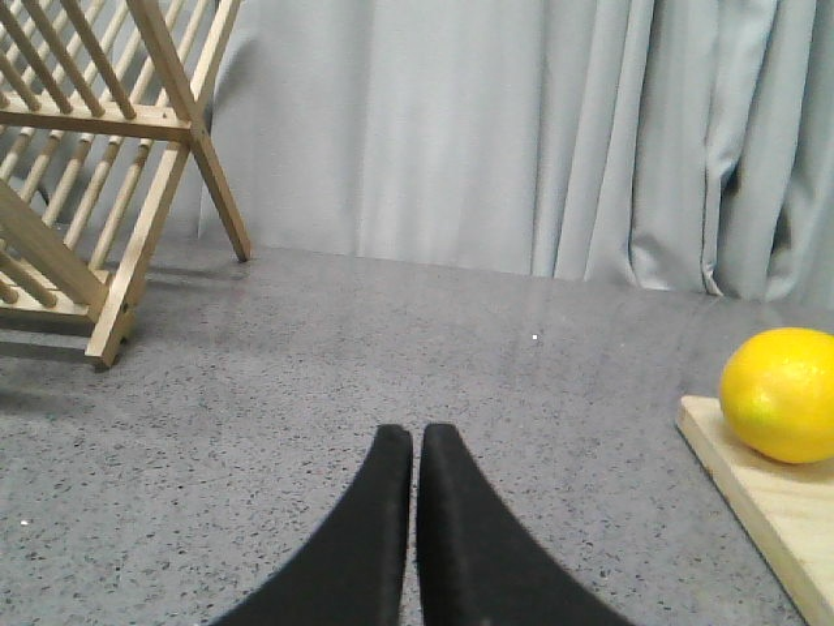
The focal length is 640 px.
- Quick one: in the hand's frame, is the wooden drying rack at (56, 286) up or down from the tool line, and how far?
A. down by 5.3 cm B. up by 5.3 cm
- A
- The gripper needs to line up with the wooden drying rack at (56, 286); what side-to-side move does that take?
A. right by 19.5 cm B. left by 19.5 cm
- B
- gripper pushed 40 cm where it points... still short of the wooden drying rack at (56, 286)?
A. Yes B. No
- B
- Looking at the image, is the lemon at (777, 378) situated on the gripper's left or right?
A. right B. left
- A
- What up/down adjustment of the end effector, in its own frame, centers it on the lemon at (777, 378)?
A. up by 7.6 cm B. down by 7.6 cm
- B
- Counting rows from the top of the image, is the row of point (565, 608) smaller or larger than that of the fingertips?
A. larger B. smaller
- A
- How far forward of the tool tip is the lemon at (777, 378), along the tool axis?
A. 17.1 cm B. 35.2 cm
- A
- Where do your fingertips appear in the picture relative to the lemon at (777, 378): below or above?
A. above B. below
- B
